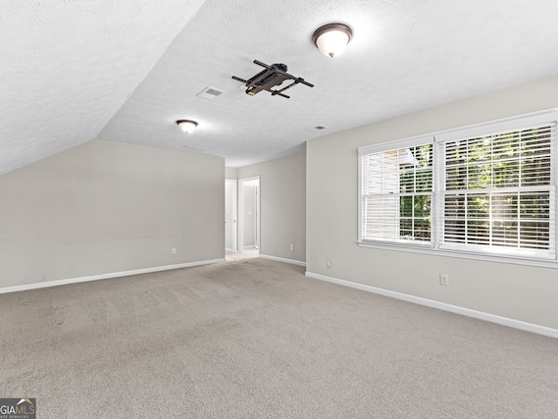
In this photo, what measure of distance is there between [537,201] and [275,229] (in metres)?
5.17

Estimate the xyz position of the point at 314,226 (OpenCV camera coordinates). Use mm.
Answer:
(642, 299, 5159)

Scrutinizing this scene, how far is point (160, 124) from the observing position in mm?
4281

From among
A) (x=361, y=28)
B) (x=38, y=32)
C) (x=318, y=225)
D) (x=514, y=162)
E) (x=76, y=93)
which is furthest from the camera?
(x=318, y=225)

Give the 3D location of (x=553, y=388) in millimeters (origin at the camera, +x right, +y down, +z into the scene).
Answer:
(1909, 1239, 1943)

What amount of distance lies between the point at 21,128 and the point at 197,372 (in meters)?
2.62

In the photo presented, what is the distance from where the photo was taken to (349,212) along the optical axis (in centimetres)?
461

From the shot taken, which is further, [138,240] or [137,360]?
[138,240]

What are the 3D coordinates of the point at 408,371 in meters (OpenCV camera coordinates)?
(0.99, 1.23, 2.16)

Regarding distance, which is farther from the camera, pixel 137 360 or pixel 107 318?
pixel 107 318

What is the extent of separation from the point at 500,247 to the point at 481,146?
116 centimetres

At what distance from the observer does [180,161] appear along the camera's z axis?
6.23m

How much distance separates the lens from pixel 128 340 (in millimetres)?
2757

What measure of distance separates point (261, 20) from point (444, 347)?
303 cm

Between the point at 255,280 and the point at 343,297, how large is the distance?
1692 mm

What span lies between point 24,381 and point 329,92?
363cm

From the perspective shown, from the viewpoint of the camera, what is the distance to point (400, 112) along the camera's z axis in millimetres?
3798

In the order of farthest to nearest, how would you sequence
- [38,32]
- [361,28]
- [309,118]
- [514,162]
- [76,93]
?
[309,118] → [514,162] → [76,93] → [361,28] → [38,32]

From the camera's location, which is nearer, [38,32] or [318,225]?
[38,32]

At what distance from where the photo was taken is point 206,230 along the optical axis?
6.61 metres

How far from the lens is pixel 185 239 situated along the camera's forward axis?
20.6 feet

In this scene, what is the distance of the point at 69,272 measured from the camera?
4.93m

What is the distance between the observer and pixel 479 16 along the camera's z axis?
1904 millimetres
